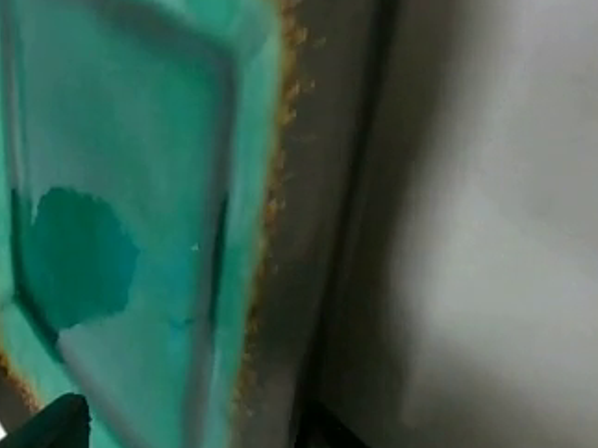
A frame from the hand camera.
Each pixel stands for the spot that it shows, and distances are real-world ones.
The spot at pixel (128,443) lies at a distance from the spot at pixel (430,19) of about 148 mm.
The spot at pixel (128,443) has a depth from the camera of 201 mm.
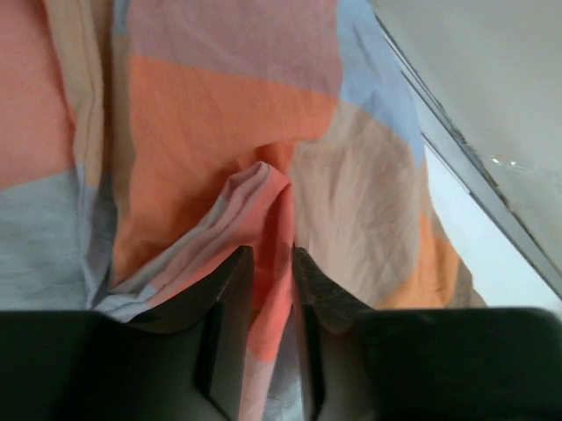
The spot at pixel (67,227) lies at a distance from the spot at pixel (113,198) of about 24 mm.
The spot at pixel (148,118) has a depth from the camera of 145 mm.
